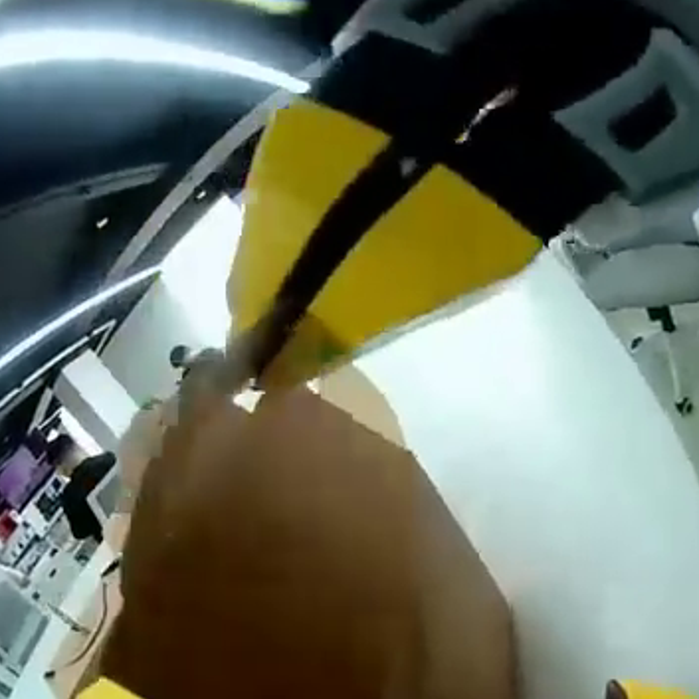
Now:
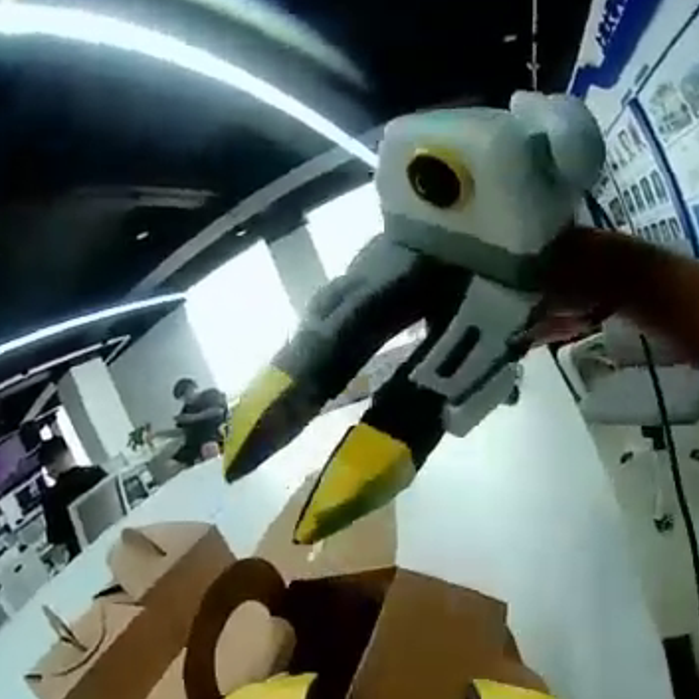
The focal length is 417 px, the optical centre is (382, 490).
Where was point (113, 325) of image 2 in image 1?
[96, 316]
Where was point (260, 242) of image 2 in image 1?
[223, 198]
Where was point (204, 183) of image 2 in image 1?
[153, 157]
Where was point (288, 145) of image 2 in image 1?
[229, 99]
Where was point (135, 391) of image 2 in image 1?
[132, 371]
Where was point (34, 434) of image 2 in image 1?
[40, 441]
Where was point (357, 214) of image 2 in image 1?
hidden
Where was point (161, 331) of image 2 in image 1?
[144, 308]
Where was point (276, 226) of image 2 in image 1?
[235, 179]
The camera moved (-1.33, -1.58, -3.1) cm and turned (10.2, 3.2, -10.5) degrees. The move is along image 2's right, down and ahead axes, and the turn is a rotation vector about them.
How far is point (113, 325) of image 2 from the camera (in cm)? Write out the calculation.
Match in image 1: (96, 316)
Lens distortion: too large to triangulate
Depth: about 440.4 cm
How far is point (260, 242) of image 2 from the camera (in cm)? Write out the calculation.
Match in image 1: (223, 198)
Lens distortion: too large to triangulate
Depth: about 414.9 cm
